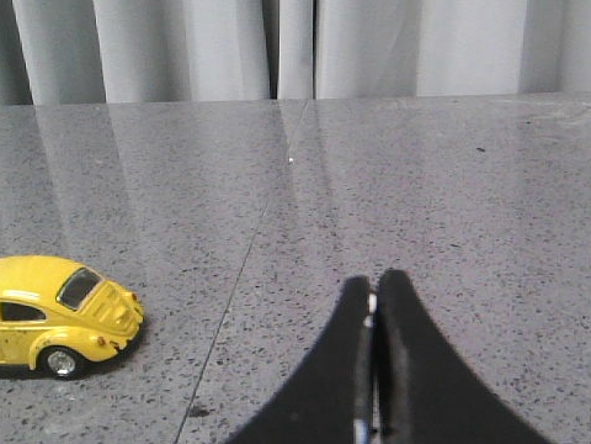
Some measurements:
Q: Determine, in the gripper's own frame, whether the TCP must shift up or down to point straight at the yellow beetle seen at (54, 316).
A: down
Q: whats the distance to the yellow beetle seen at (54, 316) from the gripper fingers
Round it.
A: roughly 8 in
